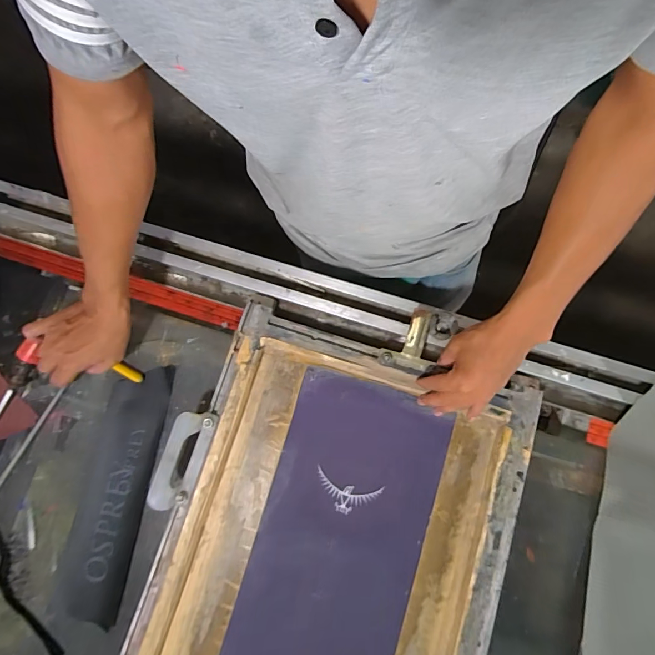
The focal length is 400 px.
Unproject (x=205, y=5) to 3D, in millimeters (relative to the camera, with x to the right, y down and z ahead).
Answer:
(-62, -165, 189)

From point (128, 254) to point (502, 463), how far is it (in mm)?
539

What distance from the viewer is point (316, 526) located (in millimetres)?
559

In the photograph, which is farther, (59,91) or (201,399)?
(201,399)

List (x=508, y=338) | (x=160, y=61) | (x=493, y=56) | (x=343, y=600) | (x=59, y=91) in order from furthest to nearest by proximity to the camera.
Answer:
(x=343, y=600) → (x=508, y=338) → (x=59, y=91) → (x=160, y=61) → (x=493, y=56)

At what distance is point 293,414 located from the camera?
574 mm

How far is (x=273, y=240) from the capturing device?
1.760m

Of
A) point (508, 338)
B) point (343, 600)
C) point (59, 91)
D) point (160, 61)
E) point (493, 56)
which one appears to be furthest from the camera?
point (343, 600)

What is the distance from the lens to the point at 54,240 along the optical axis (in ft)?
2.035

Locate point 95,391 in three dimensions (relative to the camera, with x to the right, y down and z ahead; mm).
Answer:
(-325, 85, 589)

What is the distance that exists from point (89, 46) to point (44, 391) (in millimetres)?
495

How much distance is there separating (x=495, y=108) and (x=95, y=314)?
49.5 centimetres

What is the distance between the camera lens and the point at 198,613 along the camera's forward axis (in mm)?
553

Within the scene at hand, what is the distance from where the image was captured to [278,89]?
23.8 centimetres

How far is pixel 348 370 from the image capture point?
1.812 ft

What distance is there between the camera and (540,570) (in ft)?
1.734

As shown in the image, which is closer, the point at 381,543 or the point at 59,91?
the point at 59,91

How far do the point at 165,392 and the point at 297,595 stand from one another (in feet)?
1.054

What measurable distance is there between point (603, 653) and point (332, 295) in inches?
21.91

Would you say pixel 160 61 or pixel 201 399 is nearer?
pixel 160 61

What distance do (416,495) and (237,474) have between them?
243mm

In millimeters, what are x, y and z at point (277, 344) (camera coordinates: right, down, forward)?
(-67, 19, 559)

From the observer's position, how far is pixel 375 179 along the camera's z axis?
1.045 ft
